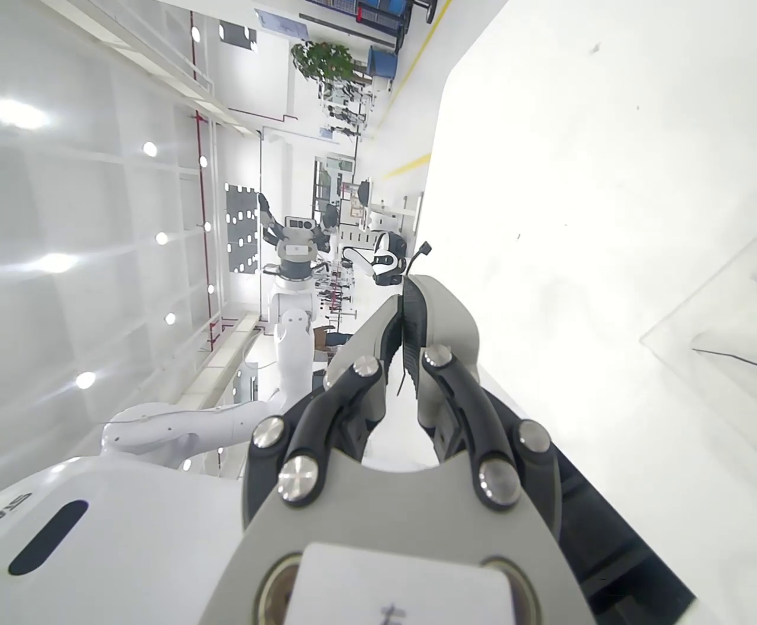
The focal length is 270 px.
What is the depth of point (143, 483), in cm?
37.4
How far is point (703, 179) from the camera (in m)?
0.19
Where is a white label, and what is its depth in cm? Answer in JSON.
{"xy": [343, 585], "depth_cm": 4.5}
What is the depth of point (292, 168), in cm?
684.8
